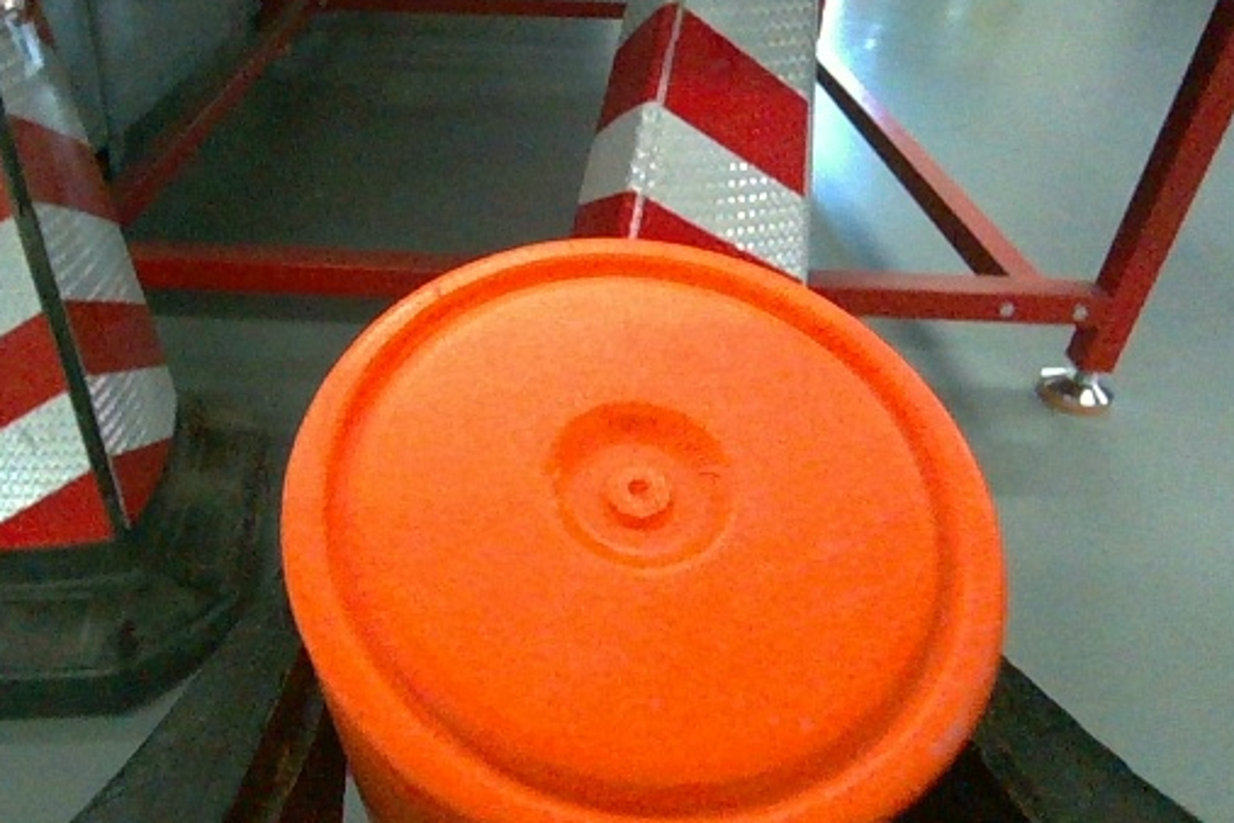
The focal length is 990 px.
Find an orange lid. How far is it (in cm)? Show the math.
Location: (641, 551)
Endpoints: (285, 562), (999, 562)
Span in pixels = 999 - 285 = 714 px
Actual span ~ 4.7 cm
Depth = focal length * actual span / span in pixels = 990 * 4.7 / 714 = 6.5 cm
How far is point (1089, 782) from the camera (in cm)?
6.4
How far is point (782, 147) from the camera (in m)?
0.689
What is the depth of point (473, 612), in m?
0.062
